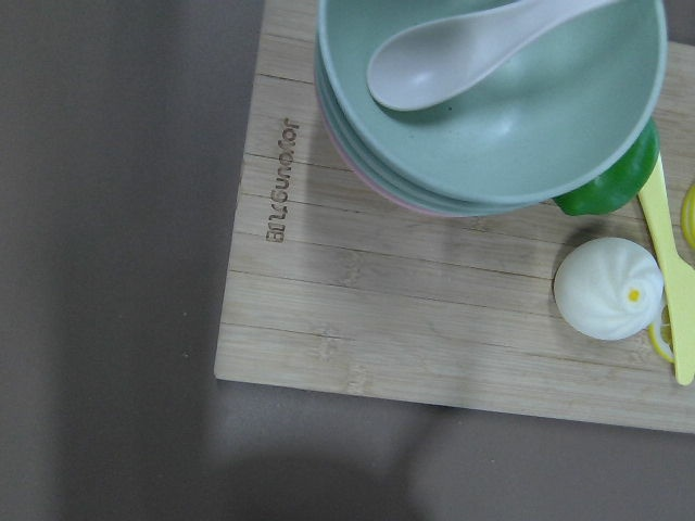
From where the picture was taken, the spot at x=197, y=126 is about 11.7 inches away.
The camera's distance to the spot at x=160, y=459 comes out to 12.2 inches.
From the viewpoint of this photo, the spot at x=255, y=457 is 12.4 inches away.
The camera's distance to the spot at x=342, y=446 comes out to 12.6 inches.
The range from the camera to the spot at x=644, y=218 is 12.2 inches.
